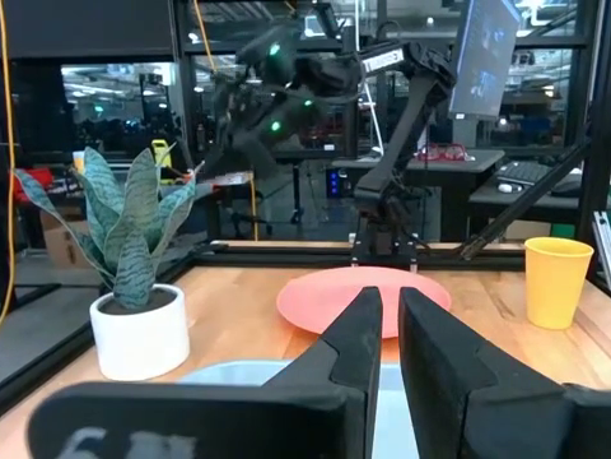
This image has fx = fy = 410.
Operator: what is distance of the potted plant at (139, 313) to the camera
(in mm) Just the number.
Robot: 447
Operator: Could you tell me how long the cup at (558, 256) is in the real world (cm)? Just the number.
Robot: 12.5
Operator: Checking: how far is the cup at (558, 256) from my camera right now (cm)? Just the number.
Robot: 51.1
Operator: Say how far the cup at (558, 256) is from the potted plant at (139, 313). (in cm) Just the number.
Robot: 49.7
